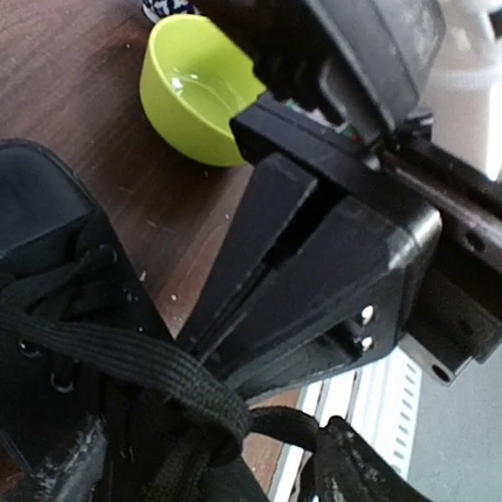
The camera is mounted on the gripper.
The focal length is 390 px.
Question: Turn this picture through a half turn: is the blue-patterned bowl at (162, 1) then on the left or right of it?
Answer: Right.

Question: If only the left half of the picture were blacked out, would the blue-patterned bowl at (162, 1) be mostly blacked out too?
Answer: Yes.

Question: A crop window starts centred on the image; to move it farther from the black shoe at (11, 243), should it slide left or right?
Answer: Right.

